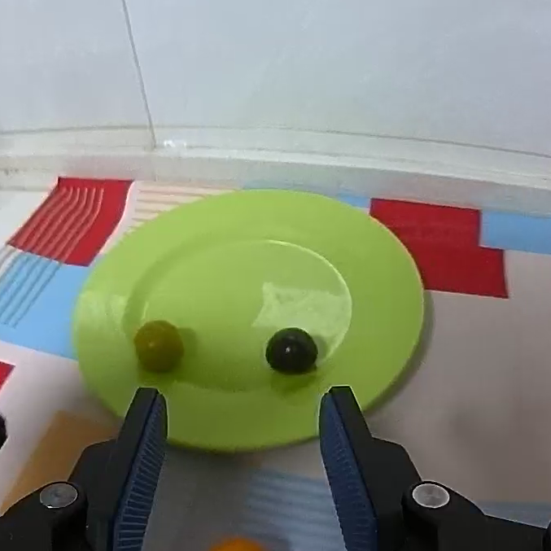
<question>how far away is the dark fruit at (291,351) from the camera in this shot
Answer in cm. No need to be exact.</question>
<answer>About 26 centimeters.</answer>
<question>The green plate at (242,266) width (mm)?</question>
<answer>I'd estimate 212 millimeters.</answer>
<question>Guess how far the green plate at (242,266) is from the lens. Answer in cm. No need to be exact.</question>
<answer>Somewhere near 35 centimeters.</answer>
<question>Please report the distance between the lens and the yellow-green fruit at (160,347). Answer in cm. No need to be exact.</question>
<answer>Close to 28 centimeters.</answer>
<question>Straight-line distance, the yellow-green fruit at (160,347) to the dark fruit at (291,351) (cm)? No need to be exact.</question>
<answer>Close to 7 centimeters.</answer>
